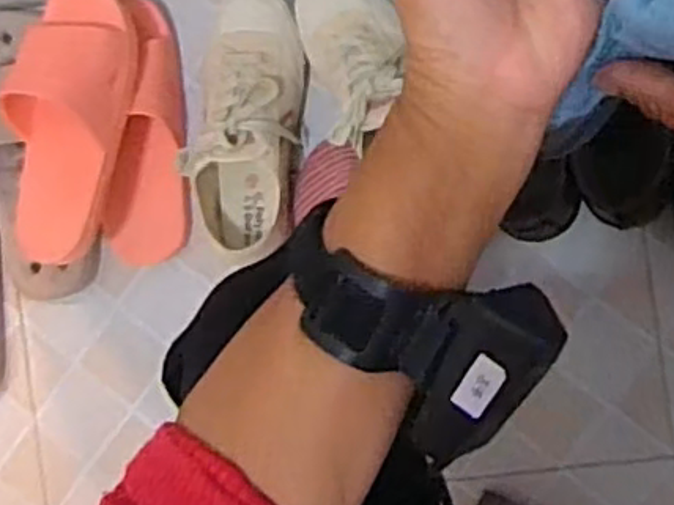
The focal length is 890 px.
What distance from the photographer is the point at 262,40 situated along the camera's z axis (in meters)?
0.83

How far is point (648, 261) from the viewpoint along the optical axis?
0.78m

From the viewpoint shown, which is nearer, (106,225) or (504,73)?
(504,73)

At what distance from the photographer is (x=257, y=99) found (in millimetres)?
795

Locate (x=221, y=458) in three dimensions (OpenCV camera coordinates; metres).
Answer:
(-0.040, 0.074, 0.339)

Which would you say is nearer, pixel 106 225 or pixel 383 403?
pixel 383 403

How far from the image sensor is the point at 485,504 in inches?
32.58

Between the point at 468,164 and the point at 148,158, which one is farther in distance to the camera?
the point at 148,158

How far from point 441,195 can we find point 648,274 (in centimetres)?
52.5

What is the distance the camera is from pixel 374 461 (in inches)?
14.03

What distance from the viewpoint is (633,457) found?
0.80 m

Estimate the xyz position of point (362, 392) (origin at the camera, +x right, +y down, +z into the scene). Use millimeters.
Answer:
(11, 52, 337)

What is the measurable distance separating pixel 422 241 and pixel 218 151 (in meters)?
0.52

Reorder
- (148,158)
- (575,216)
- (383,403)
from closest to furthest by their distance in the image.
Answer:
(383,403), (575,216), (148,158)

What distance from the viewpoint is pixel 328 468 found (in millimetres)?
341

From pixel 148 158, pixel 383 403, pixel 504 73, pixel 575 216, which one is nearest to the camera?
pixel 504 73

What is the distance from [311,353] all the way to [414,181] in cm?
7.5

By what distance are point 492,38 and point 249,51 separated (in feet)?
1.83

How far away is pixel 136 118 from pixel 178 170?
59 mm

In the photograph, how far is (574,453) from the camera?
0.82 meters

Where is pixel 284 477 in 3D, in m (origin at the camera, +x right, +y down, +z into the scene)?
(-0.018, 0.082, 0.340)

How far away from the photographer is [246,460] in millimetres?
339

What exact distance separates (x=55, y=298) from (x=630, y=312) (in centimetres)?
56.4
